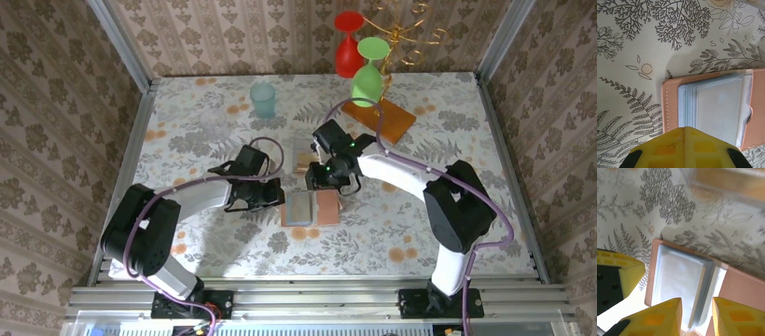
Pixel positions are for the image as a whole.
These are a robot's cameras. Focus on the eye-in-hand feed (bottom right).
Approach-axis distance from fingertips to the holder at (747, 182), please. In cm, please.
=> 7.0 cm
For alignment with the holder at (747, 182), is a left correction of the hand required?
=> no
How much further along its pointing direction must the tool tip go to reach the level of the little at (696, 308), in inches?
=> 1.8 in
